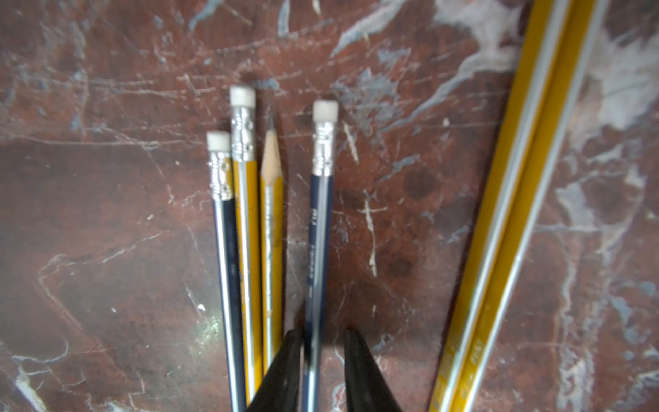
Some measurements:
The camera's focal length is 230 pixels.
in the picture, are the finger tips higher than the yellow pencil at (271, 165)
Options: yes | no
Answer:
no
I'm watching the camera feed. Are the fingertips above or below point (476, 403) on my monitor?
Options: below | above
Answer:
above
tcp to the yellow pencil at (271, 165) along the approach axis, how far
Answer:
7 millimetres
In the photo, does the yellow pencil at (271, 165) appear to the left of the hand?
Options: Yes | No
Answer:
Yes
